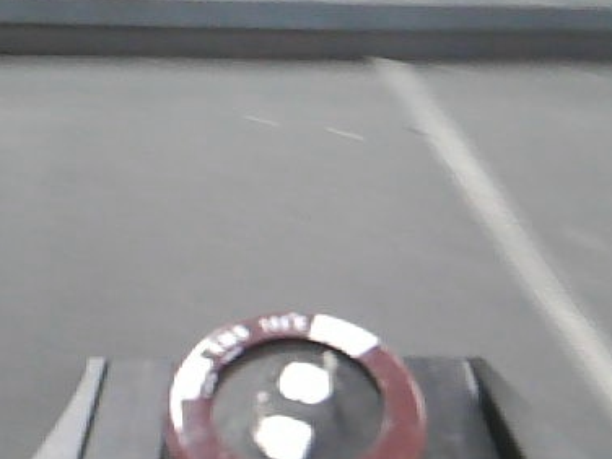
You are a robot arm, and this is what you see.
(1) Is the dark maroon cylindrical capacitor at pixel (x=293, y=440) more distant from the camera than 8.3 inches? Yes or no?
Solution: No
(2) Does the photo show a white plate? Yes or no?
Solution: No
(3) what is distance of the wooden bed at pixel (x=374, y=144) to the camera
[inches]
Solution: No wooden bed in this image
